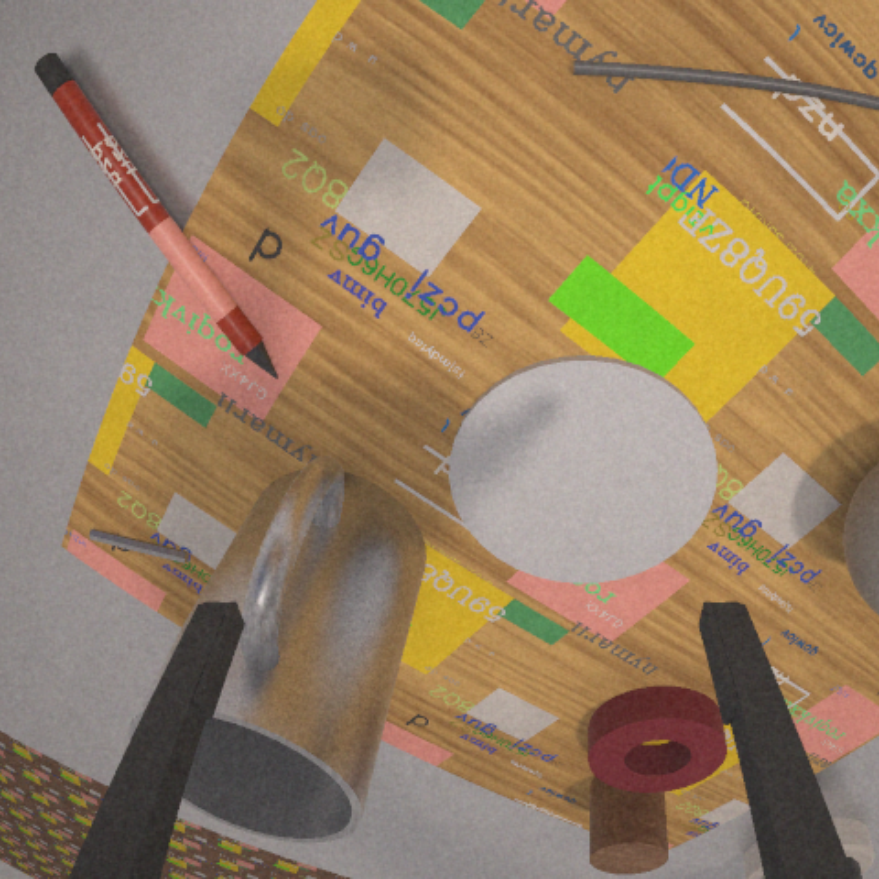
Right now, the pen is 16.9 cm from the gripper tips.
Right now, the driver bit is 22.5 cm from the gripper tips.
The Euclidean distance from the gripper fingertips to the mug is 8.4 cm.
The side of the gripper that the roll of tape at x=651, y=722 is on is the right.
Seen from the camera, the coaster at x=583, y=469 lies at a depth of 24.1 cm.
To reach the coaster, the hand has to go right.
Pixel x=337, y=88 lies to the gripper's left.
